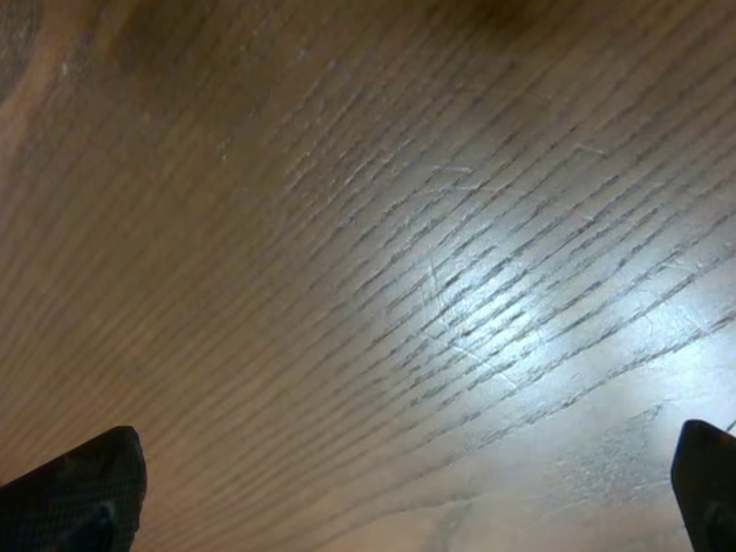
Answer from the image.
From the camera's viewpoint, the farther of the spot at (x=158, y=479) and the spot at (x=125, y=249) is the spot at (x=158, y=479).
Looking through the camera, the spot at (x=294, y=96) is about 13.5 centimeters away.
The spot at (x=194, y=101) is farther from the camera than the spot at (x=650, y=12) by 3.0 centimeters.
